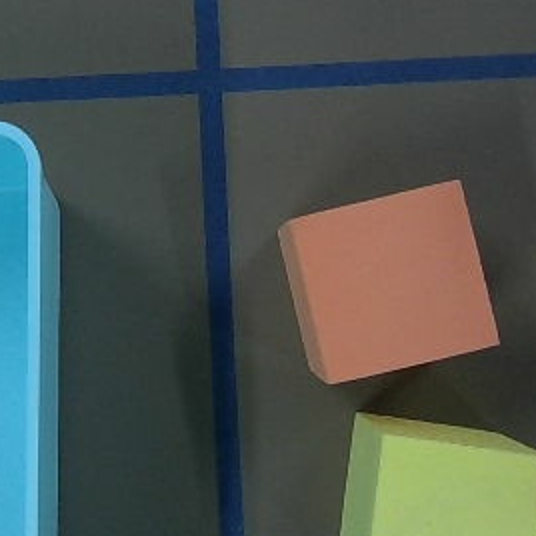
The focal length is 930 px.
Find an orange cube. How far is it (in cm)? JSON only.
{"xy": [387, 281], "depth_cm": 33.0}
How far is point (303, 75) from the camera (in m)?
0.39
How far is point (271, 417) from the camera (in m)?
0.39
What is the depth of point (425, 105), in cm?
39.1
